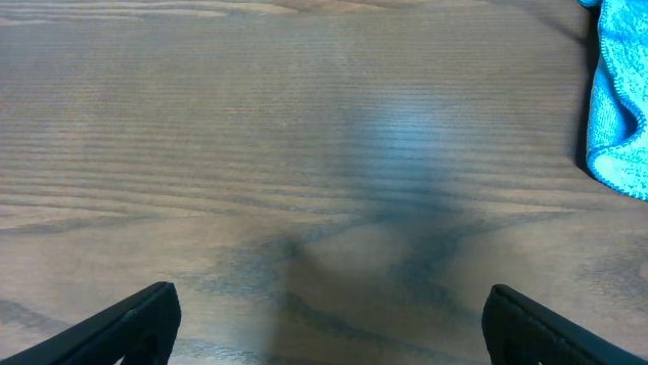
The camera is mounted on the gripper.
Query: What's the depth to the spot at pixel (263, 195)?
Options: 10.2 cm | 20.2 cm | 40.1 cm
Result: 20.2 cm
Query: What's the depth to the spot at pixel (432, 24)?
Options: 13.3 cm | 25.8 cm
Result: 25.8 cm
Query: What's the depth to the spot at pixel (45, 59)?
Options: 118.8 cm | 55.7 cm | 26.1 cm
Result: 26.1 cm
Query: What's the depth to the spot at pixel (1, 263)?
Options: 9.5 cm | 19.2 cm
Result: 19.2 cm
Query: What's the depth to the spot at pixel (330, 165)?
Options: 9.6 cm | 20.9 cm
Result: 20.9 cm
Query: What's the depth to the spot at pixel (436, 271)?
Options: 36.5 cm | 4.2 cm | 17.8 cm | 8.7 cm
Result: 17.8 cm
